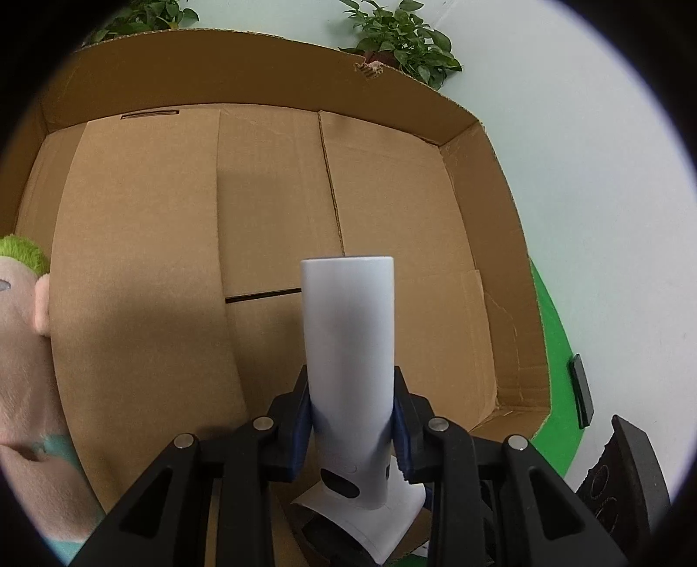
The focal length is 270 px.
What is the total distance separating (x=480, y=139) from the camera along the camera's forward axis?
0.801 feet

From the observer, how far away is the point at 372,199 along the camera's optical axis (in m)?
0.216

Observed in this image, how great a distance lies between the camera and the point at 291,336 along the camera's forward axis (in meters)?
0.163

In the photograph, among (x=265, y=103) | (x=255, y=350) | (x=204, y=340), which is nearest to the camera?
(x=204, y=340)

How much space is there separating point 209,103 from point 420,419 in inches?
9.97

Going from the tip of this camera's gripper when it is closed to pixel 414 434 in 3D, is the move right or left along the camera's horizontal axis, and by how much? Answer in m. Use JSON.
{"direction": "right", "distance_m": 0.020}

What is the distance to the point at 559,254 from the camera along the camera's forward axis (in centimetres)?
50.5

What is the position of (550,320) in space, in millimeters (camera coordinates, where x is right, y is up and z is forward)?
(441, -42, 472)

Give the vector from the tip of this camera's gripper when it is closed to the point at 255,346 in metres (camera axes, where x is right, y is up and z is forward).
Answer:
(-0.057, 0.008, 0.020)

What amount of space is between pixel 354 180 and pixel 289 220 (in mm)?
73

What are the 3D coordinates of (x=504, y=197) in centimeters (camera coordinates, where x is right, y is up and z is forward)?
(16.4, 11.2, 23.8)

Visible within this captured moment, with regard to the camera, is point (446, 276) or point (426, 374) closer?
point (426, 374)

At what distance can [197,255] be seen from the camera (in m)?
0.086

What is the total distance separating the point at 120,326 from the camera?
6.6 centimetres

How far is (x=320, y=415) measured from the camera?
89 millimetres

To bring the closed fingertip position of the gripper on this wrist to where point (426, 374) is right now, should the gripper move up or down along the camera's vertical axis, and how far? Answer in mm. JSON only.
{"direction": "down", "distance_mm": 27}

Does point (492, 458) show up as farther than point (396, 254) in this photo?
No

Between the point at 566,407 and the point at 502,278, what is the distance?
1.226 feet

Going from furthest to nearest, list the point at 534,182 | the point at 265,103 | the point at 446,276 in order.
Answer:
the point at 534,182, the point at 446,276, the point at 265,103

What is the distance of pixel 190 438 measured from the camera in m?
0.063

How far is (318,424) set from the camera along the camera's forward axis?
0.296 feet

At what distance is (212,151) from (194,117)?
0.026m

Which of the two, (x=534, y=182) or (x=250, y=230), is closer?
(x=250, y=230)

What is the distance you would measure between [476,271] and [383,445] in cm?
24.5

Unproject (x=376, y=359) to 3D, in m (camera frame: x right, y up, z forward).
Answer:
(0.008, -0.018, 0.084)

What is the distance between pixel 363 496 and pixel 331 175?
0.698 ft

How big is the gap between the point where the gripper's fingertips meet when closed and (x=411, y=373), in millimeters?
93
